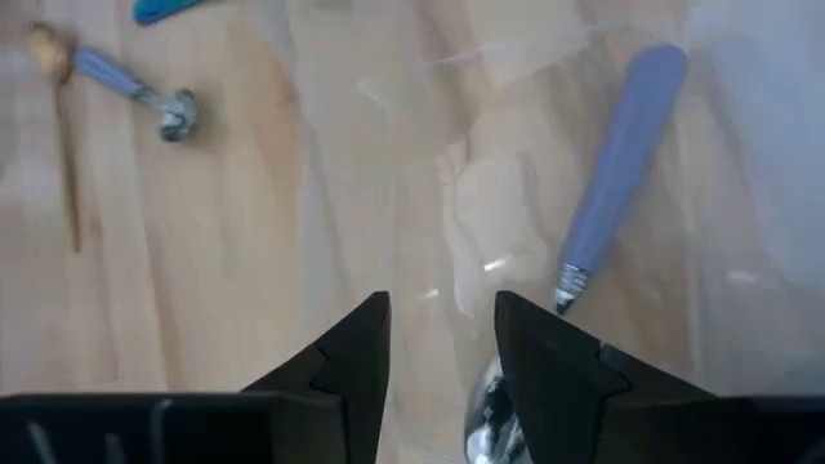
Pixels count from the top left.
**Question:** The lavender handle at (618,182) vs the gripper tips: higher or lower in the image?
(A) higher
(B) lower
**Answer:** (A) higher

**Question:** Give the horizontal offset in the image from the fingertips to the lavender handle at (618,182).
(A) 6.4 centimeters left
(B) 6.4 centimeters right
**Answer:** (B) 6.4 centimeters right

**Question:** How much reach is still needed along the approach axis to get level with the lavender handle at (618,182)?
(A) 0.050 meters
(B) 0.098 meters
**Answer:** (A) 0.050 meters

